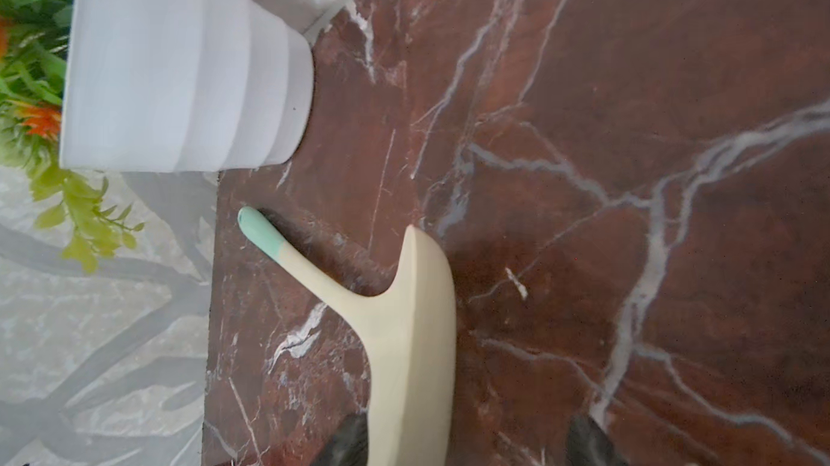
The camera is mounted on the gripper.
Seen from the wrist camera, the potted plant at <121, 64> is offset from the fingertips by 16.1 centimetres to the left.
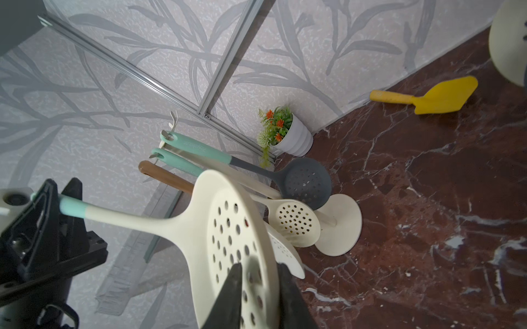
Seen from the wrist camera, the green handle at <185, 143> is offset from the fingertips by 11.1 centimetres to the left.
